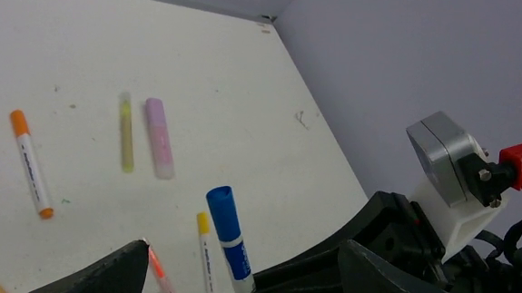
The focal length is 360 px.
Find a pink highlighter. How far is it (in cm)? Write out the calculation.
Pixel: (155, 111)
Opposite edges: (153, 98), (166, 179)
Span in pixels = sqrt((166 - 153)**2 + (179 - 98)**2) = 82 px
True span ~ 11.7 cm
Distance from the camera = focal length * true span / span in pixels = 360 * 11.7 / 82 = 51.4 cm
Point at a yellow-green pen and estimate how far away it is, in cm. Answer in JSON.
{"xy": [125, 99], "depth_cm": 47.8}
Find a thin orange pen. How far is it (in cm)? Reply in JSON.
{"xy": [159, 274], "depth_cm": 40.2}
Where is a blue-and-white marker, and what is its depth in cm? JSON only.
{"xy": [220, 197], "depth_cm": 20.2}
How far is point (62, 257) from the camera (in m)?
0.349
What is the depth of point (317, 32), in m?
0.841
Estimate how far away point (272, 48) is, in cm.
79.6
